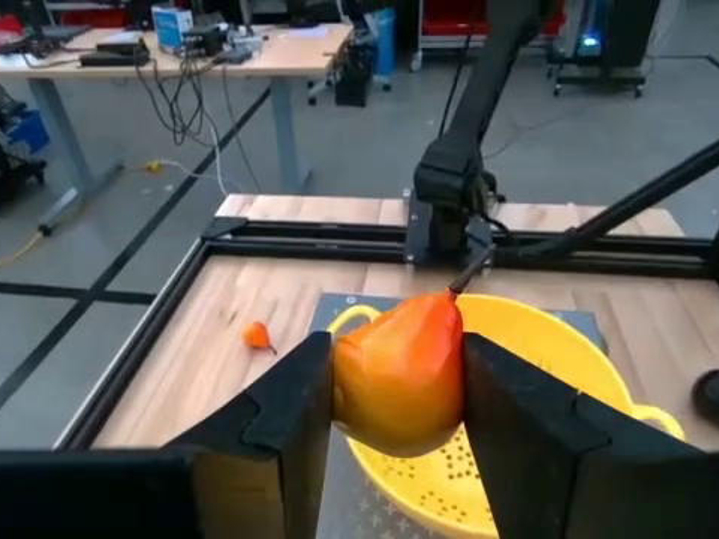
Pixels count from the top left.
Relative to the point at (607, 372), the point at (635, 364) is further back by 29 cm.
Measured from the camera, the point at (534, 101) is 347 cm away.
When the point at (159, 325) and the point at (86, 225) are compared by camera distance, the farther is the point at (86, 225).
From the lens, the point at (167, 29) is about 201 cm away.
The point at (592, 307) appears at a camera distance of 62 cm.
